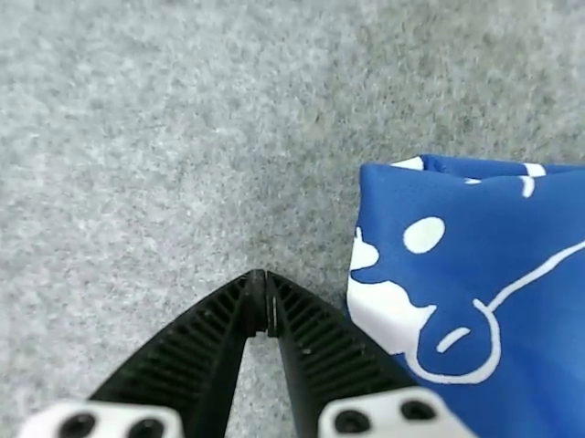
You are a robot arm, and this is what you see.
Compute the depth of the spot at column 524, row 71 in camera coordinates.
[A] 124mm
[B] 74mm
=> A
Estimate how far from the lens the spot at column 377, row 23 is.
[A] 72mm
[B] 204mm
[C] 121mm
[D] 344mm
=> C
Need depth of the spot at column 139, row 128 from the camera.
[A] 208mm
[B] 123mm
[C] 73mm
=> B
how far the spot at column 297, row 154 from the spot at column 438, row 167
[A] 42mm
[B] 63mm
=> A
Camera-to-spot at column 438, row 167 range?
[A] 57mm
[B] 122mm
=> B
